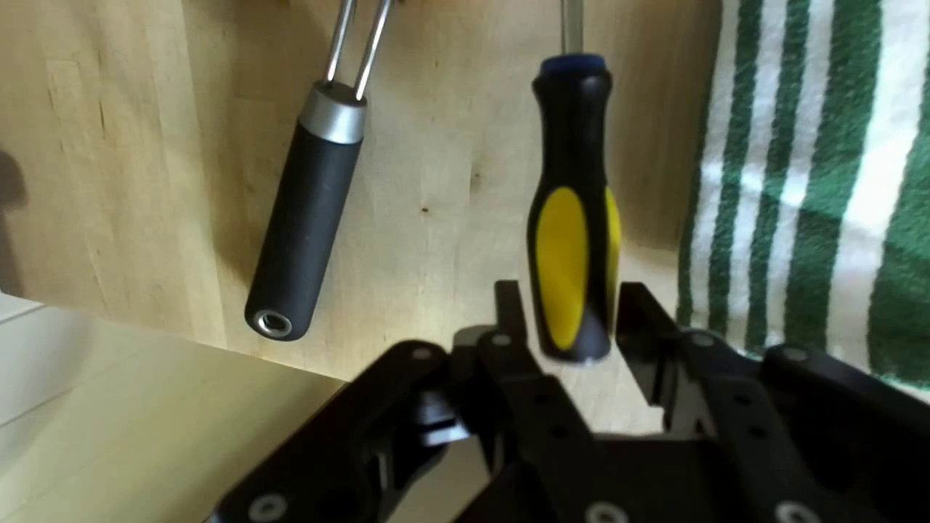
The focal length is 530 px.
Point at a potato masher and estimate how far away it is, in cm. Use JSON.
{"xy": [306, 218], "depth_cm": 22.7}
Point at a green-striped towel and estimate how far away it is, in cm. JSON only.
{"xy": [800, 203], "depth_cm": 16.8}
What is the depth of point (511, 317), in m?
0.14
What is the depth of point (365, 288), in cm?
25.9
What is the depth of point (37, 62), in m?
0.28
